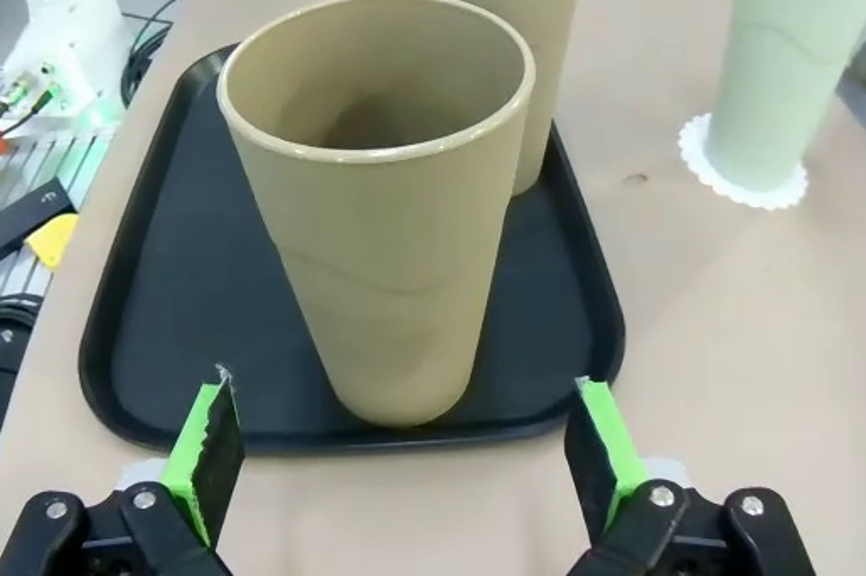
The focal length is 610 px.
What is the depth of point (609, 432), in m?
0.110
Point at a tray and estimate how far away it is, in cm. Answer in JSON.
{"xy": [192, 300], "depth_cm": 30.9}
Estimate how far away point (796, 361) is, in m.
0.261
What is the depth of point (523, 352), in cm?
27.8
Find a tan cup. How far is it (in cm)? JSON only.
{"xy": [376, 110], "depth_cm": 21.5}
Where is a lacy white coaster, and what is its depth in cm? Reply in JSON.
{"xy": [694, 135], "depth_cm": 38.3}
